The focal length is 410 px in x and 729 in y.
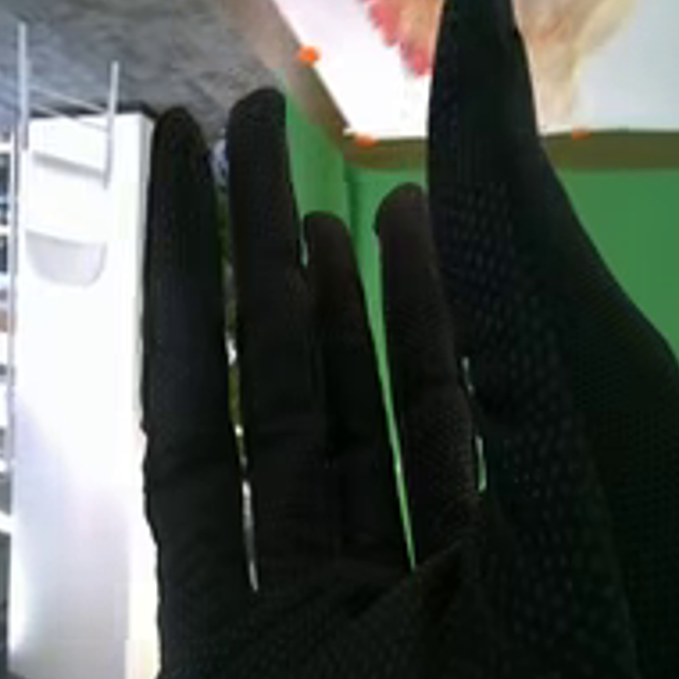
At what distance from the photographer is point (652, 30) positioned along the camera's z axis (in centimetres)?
18.7

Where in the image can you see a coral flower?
[412, 5]

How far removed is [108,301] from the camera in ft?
8.29

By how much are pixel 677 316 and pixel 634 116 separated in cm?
14.8

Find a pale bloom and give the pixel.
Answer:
(595,5)

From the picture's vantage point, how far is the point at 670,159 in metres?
0.29

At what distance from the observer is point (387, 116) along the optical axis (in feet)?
0.92

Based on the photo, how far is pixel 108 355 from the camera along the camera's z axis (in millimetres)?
2520

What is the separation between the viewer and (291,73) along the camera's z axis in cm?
25.1

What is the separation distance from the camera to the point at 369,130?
0.30 meters

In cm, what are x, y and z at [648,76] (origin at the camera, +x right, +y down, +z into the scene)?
(16.9, -8.1, 21.6)

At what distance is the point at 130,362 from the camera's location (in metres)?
2.50

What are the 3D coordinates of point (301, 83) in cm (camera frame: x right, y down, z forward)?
(-2.4, -9.2, 25.9)
